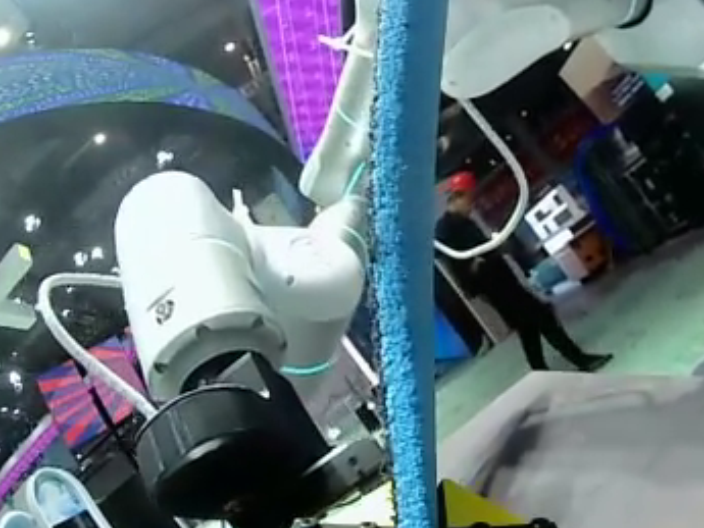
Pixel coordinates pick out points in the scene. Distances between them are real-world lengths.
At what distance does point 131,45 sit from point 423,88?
5.082 metres

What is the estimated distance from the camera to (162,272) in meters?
0.253

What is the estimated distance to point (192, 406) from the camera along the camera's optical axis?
15.4cm

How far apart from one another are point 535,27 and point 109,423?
259.73 inches

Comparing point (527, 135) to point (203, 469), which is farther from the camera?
point (527, 135)

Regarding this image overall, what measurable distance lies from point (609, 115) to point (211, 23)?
4687mm

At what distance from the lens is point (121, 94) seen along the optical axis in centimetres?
381.0

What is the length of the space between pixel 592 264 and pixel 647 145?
1.905m

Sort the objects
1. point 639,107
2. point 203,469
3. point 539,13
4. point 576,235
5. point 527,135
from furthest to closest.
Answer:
point 527,135, point 576,235, point 639,107, point 539,13, point 203,469

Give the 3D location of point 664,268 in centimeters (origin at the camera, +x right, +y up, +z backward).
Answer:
(299.7, 5.3, -341.6)

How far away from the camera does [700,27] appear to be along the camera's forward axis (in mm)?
313

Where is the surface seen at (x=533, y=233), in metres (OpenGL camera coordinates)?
(2.568, 0.487, -5.810)

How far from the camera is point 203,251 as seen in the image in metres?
0.265

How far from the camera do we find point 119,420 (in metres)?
5.341

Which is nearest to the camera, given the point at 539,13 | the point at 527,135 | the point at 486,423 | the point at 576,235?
the point at 539,13

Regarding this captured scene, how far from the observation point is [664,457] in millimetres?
265

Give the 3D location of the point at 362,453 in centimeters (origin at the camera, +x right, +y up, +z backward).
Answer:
(0.2, -8.9, -19.2)

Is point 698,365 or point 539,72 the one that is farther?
point 539,72

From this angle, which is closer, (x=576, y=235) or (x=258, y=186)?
(x=576, y=235)

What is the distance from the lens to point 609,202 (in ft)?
15.211

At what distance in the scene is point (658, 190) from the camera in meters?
3.907

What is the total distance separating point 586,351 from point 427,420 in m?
3.541

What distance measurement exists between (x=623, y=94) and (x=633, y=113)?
30.1 centimetres
